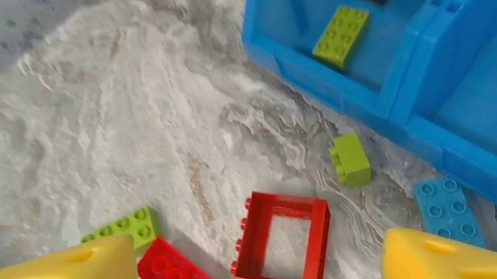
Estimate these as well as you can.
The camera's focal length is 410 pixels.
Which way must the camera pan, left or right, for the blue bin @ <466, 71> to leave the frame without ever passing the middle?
Left.
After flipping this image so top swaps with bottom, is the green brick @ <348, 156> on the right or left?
Right.
